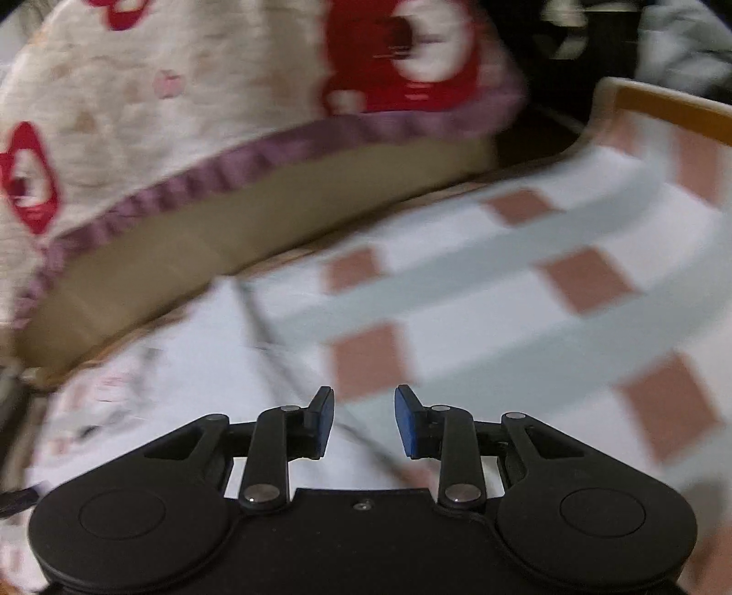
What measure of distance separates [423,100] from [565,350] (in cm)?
27.8

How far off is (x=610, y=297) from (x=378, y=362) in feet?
0.65

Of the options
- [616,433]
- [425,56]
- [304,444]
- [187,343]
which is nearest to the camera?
[304,444]

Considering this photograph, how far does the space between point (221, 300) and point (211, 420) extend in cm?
40.0

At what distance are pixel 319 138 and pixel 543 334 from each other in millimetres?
294

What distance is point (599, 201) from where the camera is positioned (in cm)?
28.1

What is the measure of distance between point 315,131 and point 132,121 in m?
0.23

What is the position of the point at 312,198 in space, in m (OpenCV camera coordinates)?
(-0.059, -0.155, 0.419)

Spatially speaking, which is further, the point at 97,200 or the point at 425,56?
the point at 97,200

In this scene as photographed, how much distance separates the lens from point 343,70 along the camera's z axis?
298 mm

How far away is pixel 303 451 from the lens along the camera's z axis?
3.81 inches

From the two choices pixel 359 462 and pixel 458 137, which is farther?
pixel 458 137

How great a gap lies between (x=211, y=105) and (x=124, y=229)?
23.8 cm

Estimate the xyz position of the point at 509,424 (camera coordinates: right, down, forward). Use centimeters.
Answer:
(4.1, 2.9, 8.4)

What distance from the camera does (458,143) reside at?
0.37 metres

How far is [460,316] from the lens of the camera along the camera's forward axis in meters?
0.27

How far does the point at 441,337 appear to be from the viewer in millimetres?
266

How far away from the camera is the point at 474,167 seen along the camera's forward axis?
1.307 feet

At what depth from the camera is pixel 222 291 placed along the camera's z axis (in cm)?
46.8

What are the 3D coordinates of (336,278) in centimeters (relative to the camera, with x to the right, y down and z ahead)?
(-2.5, -4.5, 37.4)

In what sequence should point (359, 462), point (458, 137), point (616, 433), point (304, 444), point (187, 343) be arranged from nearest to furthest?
1. point (304, 444)
2. point (616, 433)
3. point (359, 462)
4. point (458, 137)
5. point (187, 343)

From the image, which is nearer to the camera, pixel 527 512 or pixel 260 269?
pixel 527 512

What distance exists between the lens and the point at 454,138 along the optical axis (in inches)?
13.03
